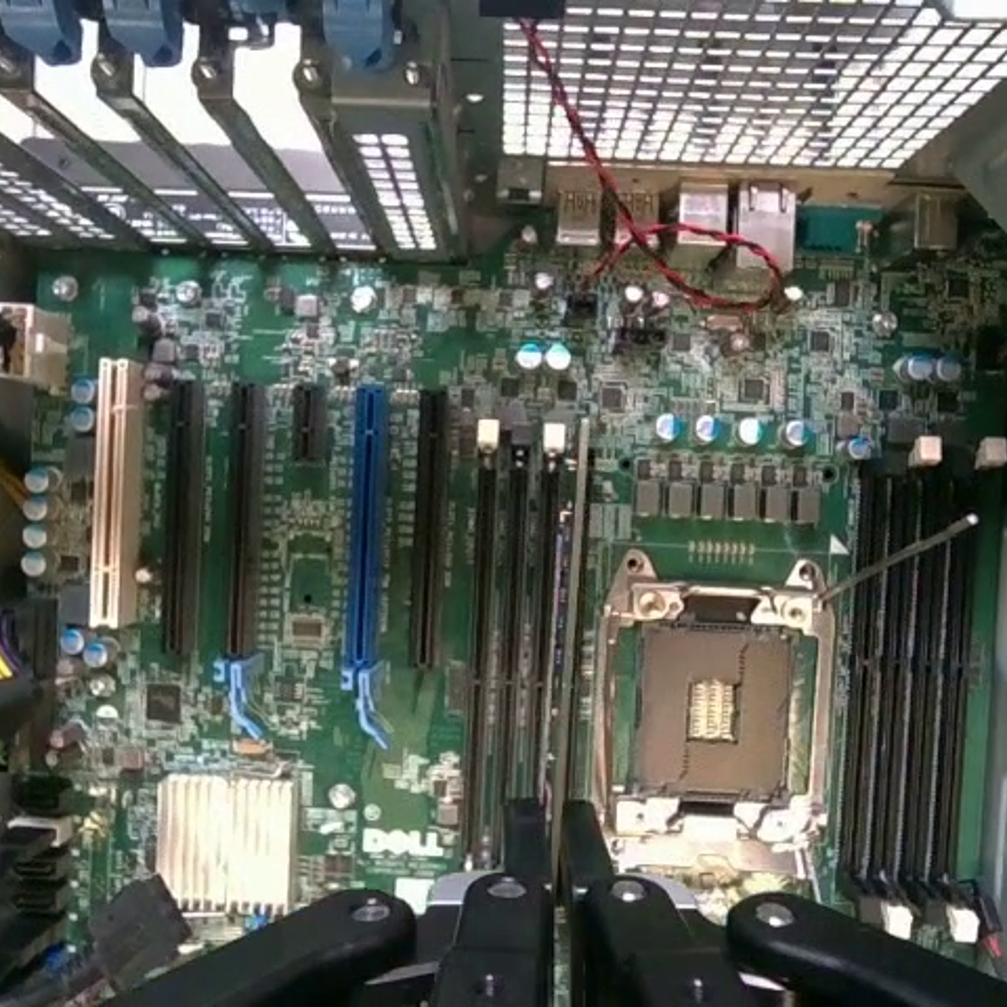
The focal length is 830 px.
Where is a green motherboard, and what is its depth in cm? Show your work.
Position in the image: (598, 431)
Edges: (60, 599), (995, 576)
Apparent size = √((995 - 60)² + (599 - 576)²) = 935 px
Real size ≈ 31.1 cm
Depth = focal length · real size / apparent size = 830 · 31.1 / 935 = 27.6 cm
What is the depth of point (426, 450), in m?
0.266
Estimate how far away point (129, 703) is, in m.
0.279
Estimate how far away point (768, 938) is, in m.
0.089
